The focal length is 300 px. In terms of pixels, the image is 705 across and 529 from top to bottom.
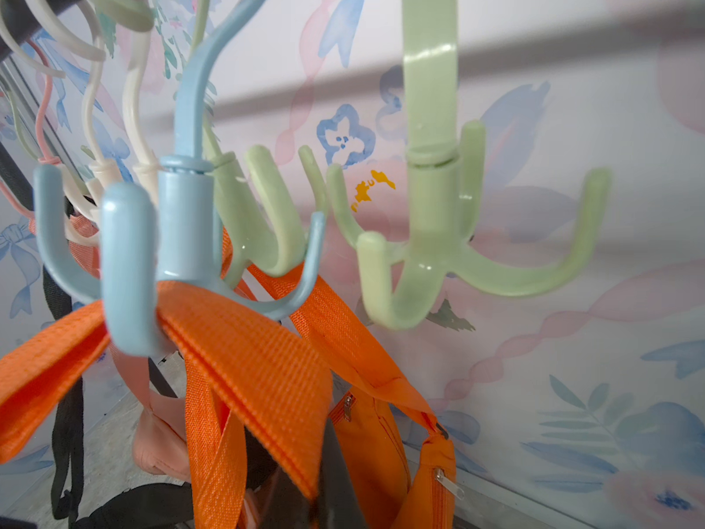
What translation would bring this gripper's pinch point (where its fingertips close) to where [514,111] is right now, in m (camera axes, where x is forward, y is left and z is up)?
(0.146, -0.132, 0.159)

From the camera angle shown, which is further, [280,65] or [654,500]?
[654,500]

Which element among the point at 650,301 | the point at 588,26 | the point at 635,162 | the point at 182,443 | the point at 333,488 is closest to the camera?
the point at 333,488

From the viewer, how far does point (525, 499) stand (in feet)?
1.455

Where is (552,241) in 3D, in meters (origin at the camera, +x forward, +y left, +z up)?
(0.275, -0.169, 0.018)

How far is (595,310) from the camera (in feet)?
0.949

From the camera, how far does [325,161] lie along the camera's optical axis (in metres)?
0.325

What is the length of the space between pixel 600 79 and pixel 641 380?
25.1 centimetres

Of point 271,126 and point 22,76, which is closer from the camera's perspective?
point 271,126

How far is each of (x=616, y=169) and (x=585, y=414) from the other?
0.247m

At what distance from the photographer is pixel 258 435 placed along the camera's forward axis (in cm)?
6.2

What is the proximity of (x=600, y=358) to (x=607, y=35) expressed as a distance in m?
0.252

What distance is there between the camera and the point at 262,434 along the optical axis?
0.062m

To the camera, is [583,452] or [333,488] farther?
[583,452]

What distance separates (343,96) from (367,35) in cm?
4.9

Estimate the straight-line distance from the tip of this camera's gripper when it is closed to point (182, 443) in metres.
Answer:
0.298

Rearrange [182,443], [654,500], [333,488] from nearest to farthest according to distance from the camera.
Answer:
[333,488] < [182,443] < [654,500]

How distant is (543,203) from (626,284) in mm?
91

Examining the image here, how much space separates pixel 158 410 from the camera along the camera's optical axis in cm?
29.1

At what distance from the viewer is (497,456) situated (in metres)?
0.440

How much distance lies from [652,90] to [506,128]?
0.252ft

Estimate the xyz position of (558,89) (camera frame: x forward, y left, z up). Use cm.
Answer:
(22.4, -14.1, 11.4)

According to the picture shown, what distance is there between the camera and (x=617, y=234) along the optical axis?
0.834ft

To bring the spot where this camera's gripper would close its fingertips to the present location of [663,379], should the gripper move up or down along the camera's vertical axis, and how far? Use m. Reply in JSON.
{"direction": "down", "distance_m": 0.044}

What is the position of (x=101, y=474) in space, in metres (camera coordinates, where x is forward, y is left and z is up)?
(0.503, 0.474, -0.370)

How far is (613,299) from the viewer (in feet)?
0.915

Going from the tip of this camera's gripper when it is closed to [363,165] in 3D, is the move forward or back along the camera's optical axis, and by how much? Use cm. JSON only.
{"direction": "forward", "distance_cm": 21.6}
